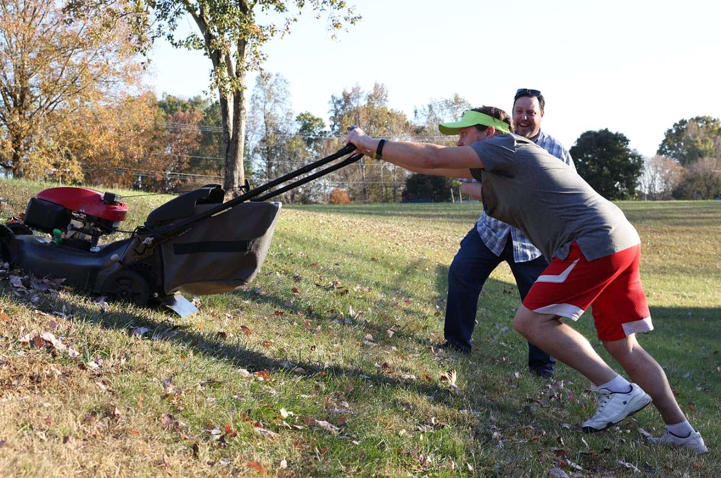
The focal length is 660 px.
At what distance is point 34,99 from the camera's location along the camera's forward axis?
1073 inches

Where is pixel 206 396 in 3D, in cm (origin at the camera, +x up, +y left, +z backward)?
(-89, 87, -371)

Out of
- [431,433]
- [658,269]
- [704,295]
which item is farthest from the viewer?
[658,269]

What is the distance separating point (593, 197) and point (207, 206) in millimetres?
2641

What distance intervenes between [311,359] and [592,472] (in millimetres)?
2068

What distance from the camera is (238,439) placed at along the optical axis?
3.35m

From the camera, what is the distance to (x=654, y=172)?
79000 millimetres

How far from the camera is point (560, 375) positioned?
626 cm

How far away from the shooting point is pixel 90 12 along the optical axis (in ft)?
57.5

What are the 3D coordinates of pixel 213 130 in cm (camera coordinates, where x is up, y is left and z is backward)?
(988, 1331, -5984)

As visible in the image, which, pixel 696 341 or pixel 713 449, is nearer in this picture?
pixel 713 449

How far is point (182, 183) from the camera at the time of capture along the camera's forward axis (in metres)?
55.3

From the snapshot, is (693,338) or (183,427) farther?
(693,338)

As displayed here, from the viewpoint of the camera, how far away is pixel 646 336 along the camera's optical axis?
10.5 metres

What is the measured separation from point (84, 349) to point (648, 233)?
27.1 metres

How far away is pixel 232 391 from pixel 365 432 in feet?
2.65

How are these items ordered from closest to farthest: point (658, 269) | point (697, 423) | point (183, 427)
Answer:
point (183, 427), point (697, 423), point (658, 269)

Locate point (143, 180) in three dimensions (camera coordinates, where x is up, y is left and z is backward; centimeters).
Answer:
(467, 1722, -5234)

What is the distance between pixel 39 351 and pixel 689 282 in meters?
18.4

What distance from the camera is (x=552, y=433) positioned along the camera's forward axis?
440cm

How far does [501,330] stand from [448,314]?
8.16ft

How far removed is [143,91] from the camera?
3081 centimetres

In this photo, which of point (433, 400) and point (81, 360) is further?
point (433, 400)
